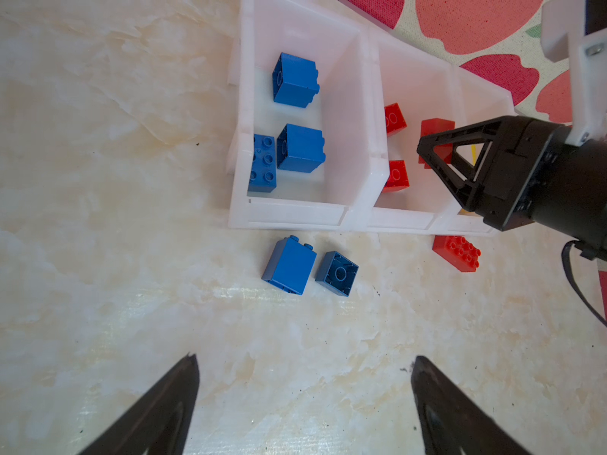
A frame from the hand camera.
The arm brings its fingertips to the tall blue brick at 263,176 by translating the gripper 3.9 cm left, 1.9 cm up and 16.5 cm forward.
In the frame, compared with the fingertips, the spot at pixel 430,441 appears lower.
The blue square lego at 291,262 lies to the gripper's left.
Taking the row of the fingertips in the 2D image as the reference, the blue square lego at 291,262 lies above it.
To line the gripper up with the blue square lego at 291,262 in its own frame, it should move 1.3 cm left and 4.1 cm down.
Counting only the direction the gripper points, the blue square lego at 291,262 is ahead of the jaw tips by 12.1 cm.
